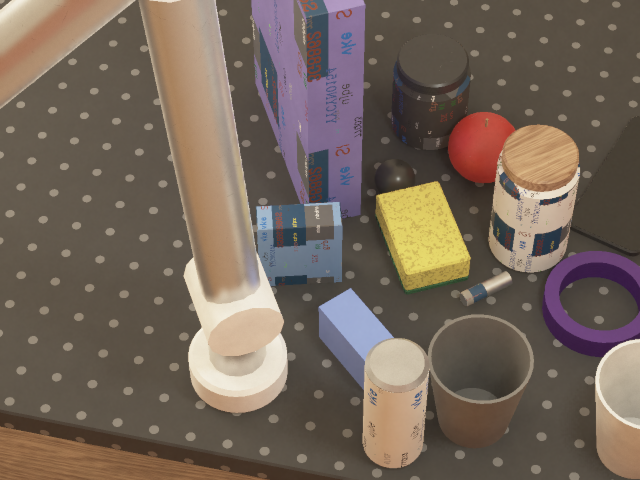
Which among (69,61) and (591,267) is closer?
(591,267)

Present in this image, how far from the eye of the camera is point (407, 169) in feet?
5.582

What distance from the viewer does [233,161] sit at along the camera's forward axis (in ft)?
4.383

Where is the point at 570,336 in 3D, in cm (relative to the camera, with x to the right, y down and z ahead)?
(22.6, 8.7, 160.8)

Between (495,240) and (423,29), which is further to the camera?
(423,29)

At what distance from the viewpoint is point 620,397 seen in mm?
1551

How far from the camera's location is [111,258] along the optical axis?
5.528 feet

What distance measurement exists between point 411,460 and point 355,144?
0.964 ft

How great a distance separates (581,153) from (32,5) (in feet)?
2.415

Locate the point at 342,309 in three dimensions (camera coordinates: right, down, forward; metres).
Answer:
(0.020, 0.062, 1.590)

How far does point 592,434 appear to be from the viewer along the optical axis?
1.569 metres

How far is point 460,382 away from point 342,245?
193 millimetres

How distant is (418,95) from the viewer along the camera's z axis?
66.85 inches

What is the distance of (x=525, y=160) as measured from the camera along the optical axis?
1.576 m

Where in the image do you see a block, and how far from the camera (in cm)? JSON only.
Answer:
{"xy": [350, 331], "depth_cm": 157.6}

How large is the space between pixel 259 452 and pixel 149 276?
0.714ft

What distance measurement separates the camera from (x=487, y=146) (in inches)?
66.48

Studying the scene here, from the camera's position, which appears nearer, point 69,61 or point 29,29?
point 29,29
